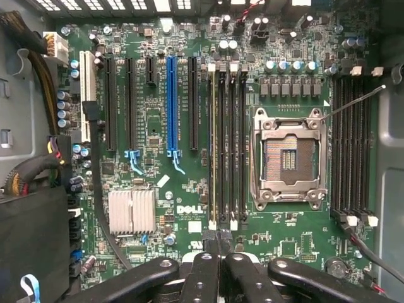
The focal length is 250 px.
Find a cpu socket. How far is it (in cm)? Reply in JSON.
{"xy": [288, 154], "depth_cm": 24.9}
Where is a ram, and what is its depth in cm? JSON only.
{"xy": [213, 145], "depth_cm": 24.8}
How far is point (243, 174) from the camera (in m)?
0.25
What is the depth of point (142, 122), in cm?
25.0
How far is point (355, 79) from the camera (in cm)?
24.2
